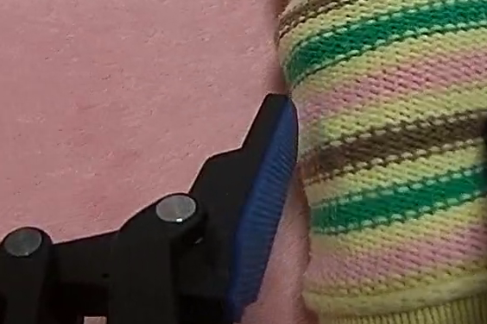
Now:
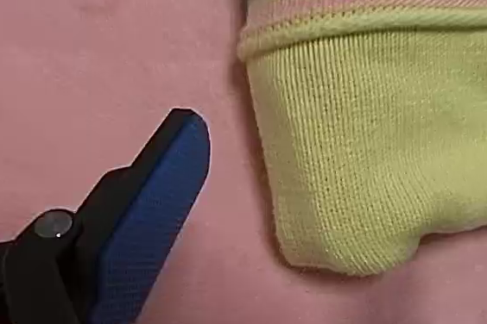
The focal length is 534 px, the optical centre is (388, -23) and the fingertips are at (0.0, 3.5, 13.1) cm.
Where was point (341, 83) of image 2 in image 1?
out of view
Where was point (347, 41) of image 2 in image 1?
[457, 307]
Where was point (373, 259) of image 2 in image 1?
out of view
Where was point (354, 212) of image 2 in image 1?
out of view
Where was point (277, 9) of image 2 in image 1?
[352, 266]
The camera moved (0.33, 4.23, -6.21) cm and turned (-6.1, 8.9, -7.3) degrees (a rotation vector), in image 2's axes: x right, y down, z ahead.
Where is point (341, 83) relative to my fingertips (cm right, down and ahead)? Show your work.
In image 1: out of view, so can't triangulate
Depth by eye ≈ 17.2 cm
Right of the camera = (x - centre x) * depth / focal length = (341 - 388) * 17.2 / 534 = -1.5 cm
Down from the camera = (y - centre y) * depth / focal length = (83 - (-23)) * 17.2 / 534 = 3.4 cm
Offset = (right, down, depth) - fingertips = (-1.5, 3.4, 17.2) - (0.0, 3.5, 13.1) = (-1.5, -0.1, 4.1) cm
Would closing now pinch that exact spot? no
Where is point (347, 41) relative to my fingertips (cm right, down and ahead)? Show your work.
In image 1: (457, 307)
Lens distortion: too large to triangulate
Depth by eye ≈ 17.3 cm
Right of the camera = (x - centre x) * depth / focal length = (347 - 388) * 17.3 / 534 = -1.3 cm
Down from the camera = (y - centre y) * depth / focal length = (41 - (-23)) * 17.3 / 534 = 2.1 cm
Offset = (right, down, depth) - fingertips = (-1.3, 2.1, 17.3) - (0.0, 3.5, 13.1) = (-1.3, -1.4, 4.2) cm
Would closing now pinch that exact spot? no
